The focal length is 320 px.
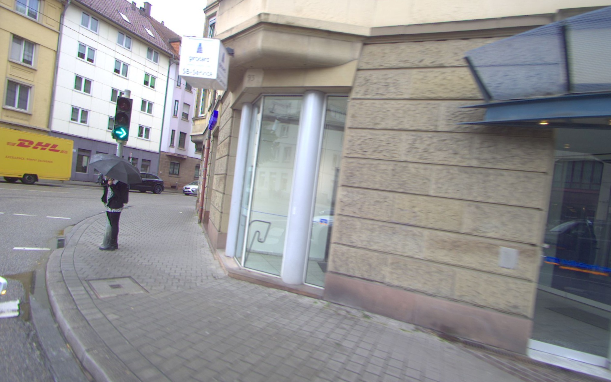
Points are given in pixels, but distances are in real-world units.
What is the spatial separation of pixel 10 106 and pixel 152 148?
39.6 feet

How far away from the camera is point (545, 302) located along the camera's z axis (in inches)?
236

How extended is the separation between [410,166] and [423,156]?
7.4 inches

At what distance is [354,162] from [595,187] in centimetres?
572

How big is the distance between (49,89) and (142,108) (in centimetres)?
858

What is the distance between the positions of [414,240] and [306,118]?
225 cm

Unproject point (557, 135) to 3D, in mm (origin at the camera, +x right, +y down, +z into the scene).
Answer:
(2738, -584, 3483)

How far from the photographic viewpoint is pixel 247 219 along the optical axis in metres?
5.18

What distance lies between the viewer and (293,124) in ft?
22.9

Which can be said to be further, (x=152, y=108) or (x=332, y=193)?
(x=152, y=108)

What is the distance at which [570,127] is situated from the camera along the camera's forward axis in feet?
10.9

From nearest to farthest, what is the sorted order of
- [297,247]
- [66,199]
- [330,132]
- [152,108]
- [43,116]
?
[297,247] → [330,132] → [66,199] → [43,116] → [152,108]

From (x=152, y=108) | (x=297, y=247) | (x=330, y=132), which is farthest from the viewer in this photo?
(x=152, y=108)

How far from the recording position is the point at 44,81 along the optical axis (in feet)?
82.7

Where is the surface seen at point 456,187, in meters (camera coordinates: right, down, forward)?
(1.80, -0.04, 3.82)

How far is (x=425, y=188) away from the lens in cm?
397

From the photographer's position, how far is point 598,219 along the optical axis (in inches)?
253

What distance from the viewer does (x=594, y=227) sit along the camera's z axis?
646cm

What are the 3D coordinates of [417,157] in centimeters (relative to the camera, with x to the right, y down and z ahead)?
(141, -41, 401)

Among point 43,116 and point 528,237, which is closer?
point 528,237

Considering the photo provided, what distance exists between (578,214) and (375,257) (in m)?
5.52

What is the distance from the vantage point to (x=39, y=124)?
25.1 metres

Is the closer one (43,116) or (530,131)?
(530,131)
